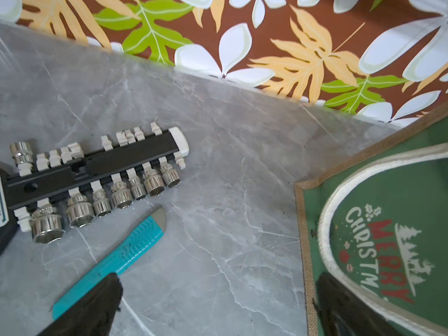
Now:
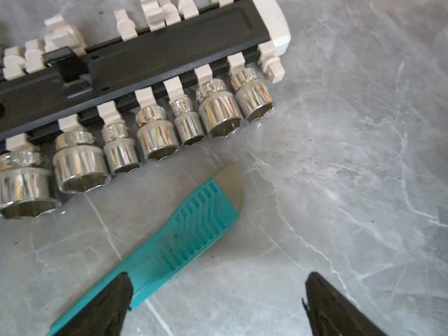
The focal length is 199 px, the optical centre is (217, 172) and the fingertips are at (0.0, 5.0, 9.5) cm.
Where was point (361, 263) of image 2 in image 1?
[226, 254]
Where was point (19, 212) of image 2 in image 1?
[46, 237]
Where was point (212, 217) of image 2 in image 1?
[149, 235]
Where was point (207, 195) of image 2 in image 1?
[147, 224]
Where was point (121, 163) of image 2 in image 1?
[102, 210]
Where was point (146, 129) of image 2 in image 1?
[116, 193]
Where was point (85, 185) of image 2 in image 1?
[79, 223]
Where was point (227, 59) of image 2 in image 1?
[158, 159]
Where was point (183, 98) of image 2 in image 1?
[136, 178]
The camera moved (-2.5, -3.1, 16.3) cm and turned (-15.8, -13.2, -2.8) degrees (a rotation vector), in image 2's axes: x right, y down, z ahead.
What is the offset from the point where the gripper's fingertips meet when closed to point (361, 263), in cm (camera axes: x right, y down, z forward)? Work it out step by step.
In image 1: (226, 254)
Lens distortion: small
With the camera's turn undone = (226, 254) rotated by (15.8, 13.2, 2.8) degrees = (269, 198)
Parallax in x = 269 − 361 = -92 px
Pixels from centre = 269 − 217 = 52 px
Depth = (focal length × move right − pixels from centre × move ahead) ÷ parallax = (199 × (-2.5) − 52 × 16.3) ÷ (-92) = (-497.5 − 847.6) ÷ (-92) = -1345.1 ÷ (-92) = 14.6 cm
Right of the camera ≈ 10.5 cm
Down from the camera ≈ 6.3 cm
From the fingertips = (right, down, depth) − fingertips = (10.5, 6.3, 14.6) − (0.0, 5.0, 9.5) = (10.5, 1.3, 5.1) cm
Would closing now pinch that exact spot? no
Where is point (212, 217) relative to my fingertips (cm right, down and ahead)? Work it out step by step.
In image 1: (149, 235)
Lens distortion: small, but non-square pixels can throw off triangulation
Depth by eye ≈ 13.0 cm
Right of the camera ≈ -0.4 cm
Down from the camera ≈ 2.8 cm
From the fingertips = (right, down, depth) − fingertips = (-0.4, 2.8, 13.0) − (0.0, 5.0, 9.5) = (-0.4, -2.2, 3.5) cm
Would closing now pinch that exact spot? no
